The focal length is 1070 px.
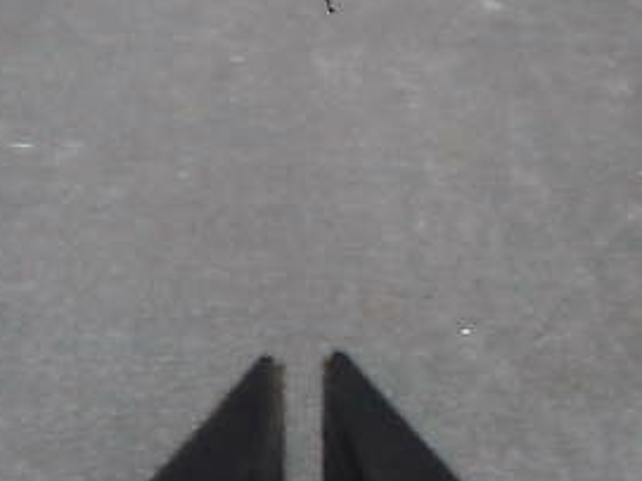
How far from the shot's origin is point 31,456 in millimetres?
265

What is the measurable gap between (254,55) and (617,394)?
0.205 meters

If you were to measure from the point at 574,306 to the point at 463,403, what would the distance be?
0.058 metres

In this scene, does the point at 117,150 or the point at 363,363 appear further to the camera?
the point at 117,150

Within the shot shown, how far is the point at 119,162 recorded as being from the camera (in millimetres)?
364

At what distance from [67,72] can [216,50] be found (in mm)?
62

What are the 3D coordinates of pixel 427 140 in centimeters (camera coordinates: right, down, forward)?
(3.9, -3.7, 39.4)

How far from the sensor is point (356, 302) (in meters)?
0.321

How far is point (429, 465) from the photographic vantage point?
0.098m

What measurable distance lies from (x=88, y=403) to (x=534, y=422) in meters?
0.116

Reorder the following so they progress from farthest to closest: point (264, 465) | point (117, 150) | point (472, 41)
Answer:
point (472, 41), point (117, 150), point (264, 465)

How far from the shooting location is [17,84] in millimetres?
396

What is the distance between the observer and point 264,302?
316mm

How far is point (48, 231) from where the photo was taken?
332mm

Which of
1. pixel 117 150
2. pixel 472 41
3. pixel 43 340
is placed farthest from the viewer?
pixel 472 41

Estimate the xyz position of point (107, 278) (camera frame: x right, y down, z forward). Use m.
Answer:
(-0.062, 0.011, 0.317)

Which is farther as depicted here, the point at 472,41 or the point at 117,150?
the point at 472,41

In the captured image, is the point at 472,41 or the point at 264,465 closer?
the point at 264,465

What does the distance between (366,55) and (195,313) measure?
0.173 metres

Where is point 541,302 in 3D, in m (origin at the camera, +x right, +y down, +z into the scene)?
(0.066, 0.018, 0.329)

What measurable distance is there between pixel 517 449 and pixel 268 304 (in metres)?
0.081

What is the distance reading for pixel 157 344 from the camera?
298 mm

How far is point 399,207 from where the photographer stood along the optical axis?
1.180ft
